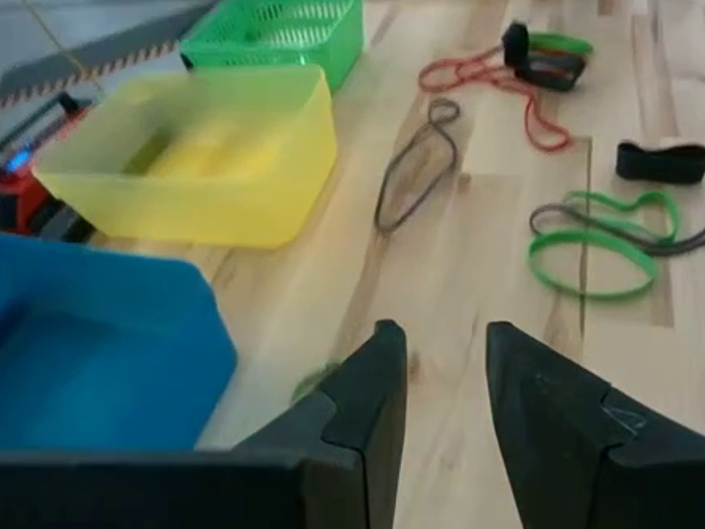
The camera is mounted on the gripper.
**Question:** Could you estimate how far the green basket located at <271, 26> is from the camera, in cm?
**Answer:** 53.1

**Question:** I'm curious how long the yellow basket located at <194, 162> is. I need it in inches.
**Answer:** 8.0

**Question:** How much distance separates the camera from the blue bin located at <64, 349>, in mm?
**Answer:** 317

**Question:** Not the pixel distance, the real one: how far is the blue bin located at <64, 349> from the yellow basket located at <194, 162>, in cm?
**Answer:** 18.0

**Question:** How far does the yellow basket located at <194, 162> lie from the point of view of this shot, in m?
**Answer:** 0.429

